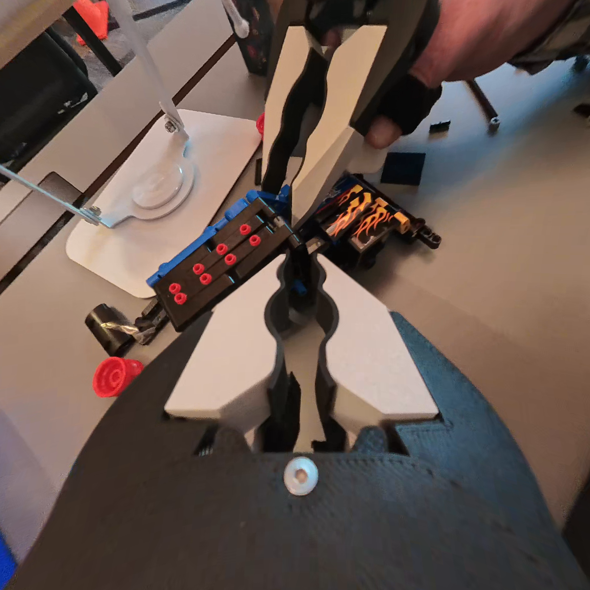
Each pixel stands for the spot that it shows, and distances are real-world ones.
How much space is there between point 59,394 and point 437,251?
350 millimetres

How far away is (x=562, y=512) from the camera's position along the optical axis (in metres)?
0.14

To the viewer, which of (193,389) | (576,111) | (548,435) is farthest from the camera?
(576,111)

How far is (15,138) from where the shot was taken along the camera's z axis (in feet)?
3.23

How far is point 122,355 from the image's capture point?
252mm

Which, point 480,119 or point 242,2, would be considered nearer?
point 480,119

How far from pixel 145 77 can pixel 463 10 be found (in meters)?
0.46

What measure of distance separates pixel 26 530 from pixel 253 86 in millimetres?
479

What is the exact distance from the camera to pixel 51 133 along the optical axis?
41.43 inches

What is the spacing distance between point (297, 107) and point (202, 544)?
0.19 meters

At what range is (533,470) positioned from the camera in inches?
5.87

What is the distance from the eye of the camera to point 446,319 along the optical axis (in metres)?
0.18

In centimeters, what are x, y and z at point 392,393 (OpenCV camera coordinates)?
(2.4, 2.4, 6.8)

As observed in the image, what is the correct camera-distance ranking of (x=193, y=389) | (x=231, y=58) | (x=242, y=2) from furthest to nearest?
1. (x=231, y=58)
2. (x=242, y=2)
3. (x=193, y=389)

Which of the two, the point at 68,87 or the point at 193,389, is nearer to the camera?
the point at 193,389

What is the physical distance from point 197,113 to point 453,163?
0.996 feet

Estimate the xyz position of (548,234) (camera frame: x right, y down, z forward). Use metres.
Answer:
(0.178, -0.042, 0.184)

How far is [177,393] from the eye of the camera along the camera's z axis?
0.07m

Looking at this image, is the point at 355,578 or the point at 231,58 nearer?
the point at 355,578

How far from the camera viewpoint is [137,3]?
2.28m

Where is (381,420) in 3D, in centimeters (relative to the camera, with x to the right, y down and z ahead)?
(2.0, 2.9, 6.3)

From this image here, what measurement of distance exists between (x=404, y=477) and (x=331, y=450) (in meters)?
0.15

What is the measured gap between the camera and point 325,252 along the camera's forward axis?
0.17 m
